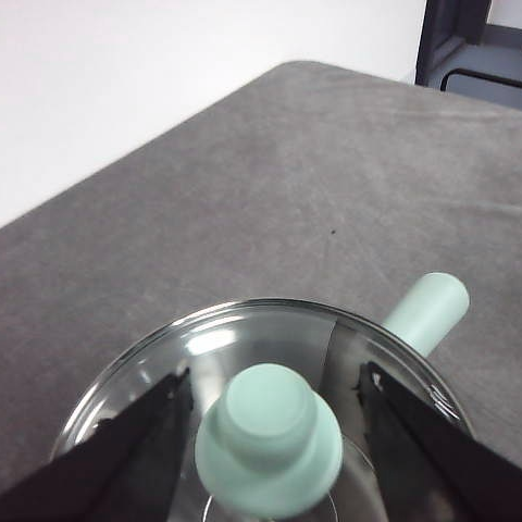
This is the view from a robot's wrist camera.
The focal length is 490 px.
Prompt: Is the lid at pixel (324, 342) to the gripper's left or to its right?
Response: right

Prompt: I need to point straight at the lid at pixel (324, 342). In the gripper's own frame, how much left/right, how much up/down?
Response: 0.022 m right and 0.048 m down

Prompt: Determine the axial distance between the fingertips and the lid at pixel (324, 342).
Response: 0.103 m

